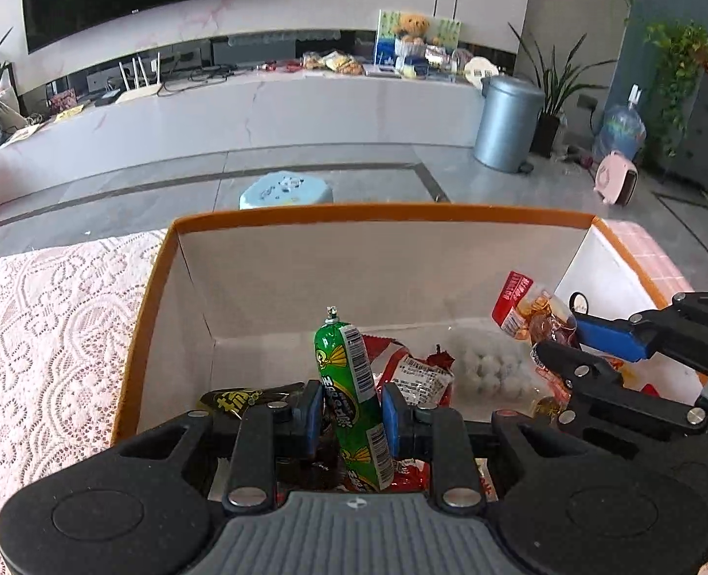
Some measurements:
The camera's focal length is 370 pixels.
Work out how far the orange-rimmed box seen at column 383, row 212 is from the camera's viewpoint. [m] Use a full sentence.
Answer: The distance from the camera to the orange-rimmed box seen at column 383, row 212 is 0.206 m.
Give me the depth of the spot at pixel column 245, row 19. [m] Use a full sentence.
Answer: Looking through the camera, the spot at pixel column 245, row 19 is about 1.191 m away.
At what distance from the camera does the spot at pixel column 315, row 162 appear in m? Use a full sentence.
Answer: In camera coordinates, the spot at pixel column 315, row 162 has a depth of 1.343 m.
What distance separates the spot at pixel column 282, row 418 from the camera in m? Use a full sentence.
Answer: Looking through the camera, the spot at pixel column 282, row 418 is about 0.103 m away.
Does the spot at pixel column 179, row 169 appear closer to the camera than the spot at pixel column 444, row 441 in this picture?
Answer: nope
